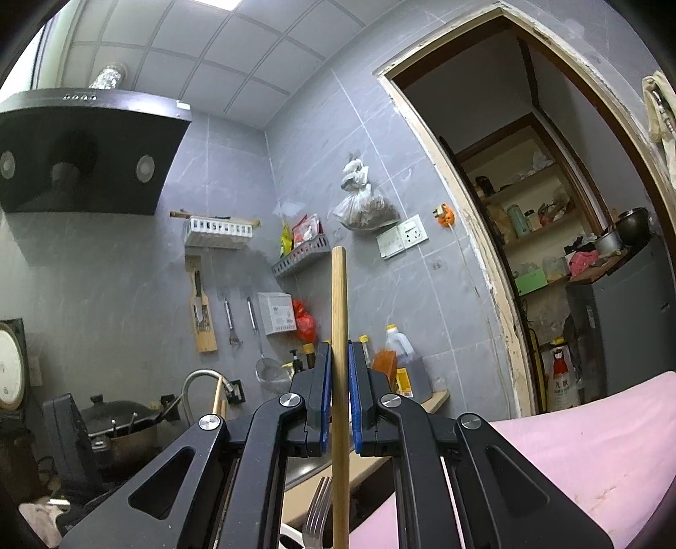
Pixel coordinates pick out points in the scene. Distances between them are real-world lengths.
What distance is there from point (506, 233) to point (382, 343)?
1446 millimetres

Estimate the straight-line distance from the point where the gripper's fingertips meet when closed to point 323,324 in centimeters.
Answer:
92.1

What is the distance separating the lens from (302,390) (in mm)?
84

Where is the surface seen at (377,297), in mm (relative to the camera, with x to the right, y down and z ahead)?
(141, 53, 874)

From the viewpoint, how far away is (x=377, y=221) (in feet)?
2.639

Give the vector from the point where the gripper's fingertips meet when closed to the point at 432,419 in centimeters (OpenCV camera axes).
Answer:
(3.0, 0.8, -5.7)

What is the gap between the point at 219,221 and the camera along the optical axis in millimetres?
838

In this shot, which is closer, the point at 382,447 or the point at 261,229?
the point at 382,447

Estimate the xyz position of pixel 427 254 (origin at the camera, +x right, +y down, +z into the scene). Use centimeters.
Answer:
(28.0, -8.5, 75.2)

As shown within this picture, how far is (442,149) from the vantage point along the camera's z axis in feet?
2.475

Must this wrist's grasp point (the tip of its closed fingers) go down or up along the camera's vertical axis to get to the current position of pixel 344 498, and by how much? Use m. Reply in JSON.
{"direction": "down", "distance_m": 0.057}

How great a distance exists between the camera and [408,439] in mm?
60

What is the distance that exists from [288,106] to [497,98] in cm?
156.3

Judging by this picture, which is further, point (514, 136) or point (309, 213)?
point (514, 136)

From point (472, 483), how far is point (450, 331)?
73.0cm

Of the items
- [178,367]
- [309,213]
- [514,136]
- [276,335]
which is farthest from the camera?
[514,136]

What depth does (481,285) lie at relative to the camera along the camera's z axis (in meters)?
0.646

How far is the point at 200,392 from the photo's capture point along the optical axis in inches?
27.47

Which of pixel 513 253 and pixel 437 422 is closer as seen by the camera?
pixel 437 422

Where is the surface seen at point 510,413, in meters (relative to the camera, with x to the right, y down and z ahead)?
(0.507, 0.379, 0.557)

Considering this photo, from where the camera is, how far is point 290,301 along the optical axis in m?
1.003

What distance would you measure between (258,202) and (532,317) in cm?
189.0

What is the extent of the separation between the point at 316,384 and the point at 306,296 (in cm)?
103.4

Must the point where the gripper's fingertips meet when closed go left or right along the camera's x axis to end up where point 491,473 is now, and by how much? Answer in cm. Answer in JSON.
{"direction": "right", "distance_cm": 3.7}

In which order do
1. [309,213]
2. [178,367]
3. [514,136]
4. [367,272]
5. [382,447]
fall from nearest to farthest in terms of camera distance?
[382,447], [178,367], [367,272], [309,213], [514,136]

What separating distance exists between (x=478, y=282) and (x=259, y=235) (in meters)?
0.889

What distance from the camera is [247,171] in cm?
118.7
